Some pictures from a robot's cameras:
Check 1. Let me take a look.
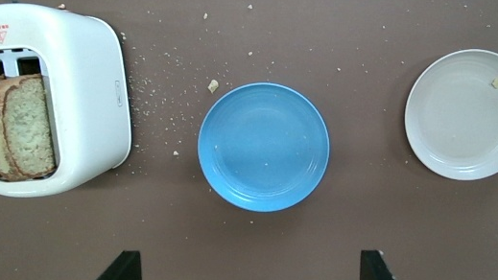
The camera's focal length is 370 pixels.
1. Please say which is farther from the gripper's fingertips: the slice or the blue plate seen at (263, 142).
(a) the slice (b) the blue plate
b
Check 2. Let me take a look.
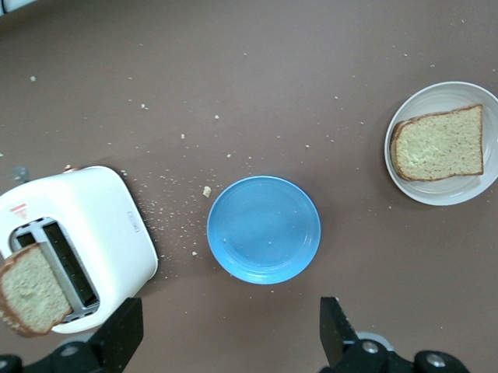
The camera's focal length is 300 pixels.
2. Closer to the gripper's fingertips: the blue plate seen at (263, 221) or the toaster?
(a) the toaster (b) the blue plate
a
